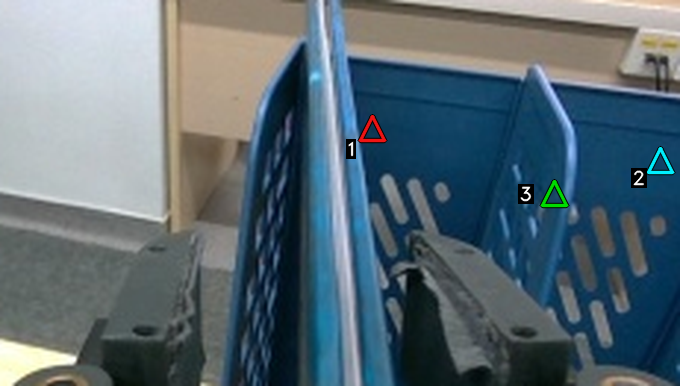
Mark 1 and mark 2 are 11 centimeters apart.
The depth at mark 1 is 26 centimeters.
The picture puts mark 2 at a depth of 25 centimeters.
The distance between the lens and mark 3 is 18 centimeters.
